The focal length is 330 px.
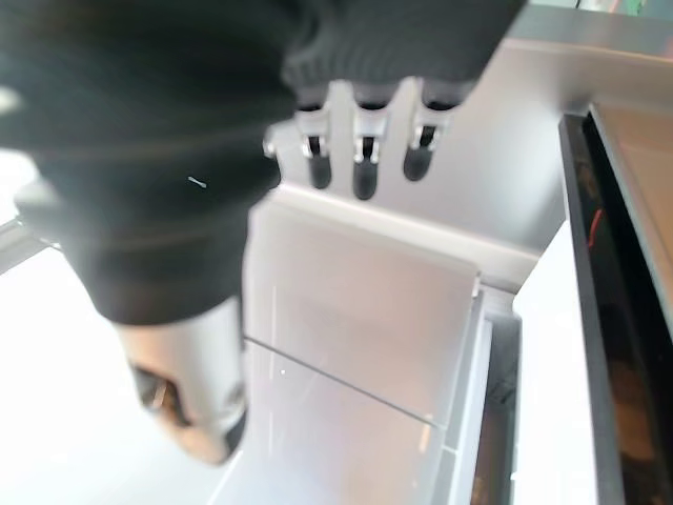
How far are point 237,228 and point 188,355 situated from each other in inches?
1.35

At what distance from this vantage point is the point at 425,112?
0.15 m

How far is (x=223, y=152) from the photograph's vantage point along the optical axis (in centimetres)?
6.3

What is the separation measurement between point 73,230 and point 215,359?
44mm

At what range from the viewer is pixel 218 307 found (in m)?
0.08

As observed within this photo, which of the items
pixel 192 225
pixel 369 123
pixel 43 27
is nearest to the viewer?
pixel 43 27

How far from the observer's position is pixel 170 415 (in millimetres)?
89

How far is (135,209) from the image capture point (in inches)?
2.38

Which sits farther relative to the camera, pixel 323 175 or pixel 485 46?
pixel 323 175

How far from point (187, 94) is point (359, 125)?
0.444ft

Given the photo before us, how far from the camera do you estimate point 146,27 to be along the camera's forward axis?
4.8 cm

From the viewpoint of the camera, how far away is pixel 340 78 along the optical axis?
8.1cm

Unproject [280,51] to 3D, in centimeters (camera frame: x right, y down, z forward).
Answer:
(-0.7, -3.9, 5.9)

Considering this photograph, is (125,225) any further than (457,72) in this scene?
No

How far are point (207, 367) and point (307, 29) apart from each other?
78 mm

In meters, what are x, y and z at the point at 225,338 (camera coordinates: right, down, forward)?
(-0.025, 0.018, 0.087)

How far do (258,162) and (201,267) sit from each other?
2.6 centimetres

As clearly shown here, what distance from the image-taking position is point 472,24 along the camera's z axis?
0.07m

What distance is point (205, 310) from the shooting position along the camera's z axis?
0.08 m

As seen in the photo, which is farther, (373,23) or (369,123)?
(369,123)

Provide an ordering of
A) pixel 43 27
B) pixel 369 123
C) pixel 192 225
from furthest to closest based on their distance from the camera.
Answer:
pixel 369 123 → pixel 192 225 → pixel 43 27

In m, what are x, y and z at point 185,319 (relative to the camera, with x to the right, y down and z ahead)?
(-0.031, 0.012, 0.077)
